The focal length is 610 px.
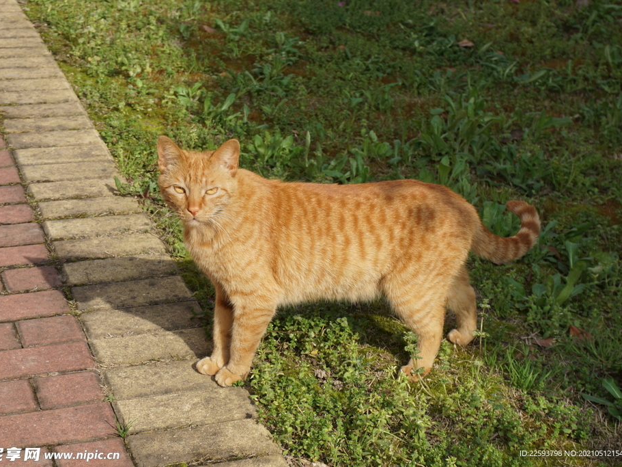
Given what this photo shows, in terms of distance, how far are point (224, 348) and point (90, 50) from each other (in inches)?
166

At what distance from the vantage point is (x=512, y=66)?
703 centimetres

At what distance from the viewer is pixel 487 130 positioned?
5.81m

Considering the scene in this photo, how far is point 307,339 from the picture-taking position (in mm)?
3744

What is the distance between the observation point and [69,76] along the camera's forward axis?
6.13 metres

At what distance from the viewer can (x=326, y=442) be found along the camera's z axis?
3.08 metres

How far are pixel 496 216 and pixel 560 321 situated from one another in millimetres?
1013

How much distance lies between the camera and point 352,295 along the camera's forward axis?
145 inches

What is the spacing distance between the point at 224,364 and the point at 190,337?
318 mm

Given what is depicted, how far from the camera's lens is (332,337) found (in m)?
3.75

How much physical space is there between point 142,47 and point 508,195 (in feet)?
13.4

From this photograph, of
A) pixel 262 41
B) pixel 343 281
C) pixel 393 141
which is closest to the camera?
pixel 343 281

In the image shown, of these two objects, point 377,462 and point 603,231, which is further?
point 603,231

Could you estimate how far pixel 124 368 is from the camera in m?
3.38

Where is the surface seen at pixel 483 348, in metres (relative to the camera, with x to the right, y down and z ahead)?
(1.11, 0.74, 3.93)

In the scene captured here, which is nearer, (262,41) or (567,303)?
(567,303)

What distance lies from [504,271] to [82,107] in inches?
157

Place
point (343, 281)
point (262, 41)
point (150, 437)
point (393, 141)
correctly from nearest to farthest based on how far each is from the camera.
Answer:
point (150, 437) < point (343, 281) < point (393, 141) < point (262, 41)

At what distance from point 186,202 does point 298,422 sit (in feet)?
4.28

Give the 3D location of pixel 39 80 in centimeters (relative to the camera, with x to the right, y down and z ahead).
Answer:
(-260, -147, 597)

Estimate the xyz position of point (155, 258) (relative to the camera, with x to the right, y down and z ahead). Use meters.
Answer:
(-1.07, 0.17, 4.25)

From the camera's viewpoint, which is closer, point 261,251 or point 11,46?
point 261,251

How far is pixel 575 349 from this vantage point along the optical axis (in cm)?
388
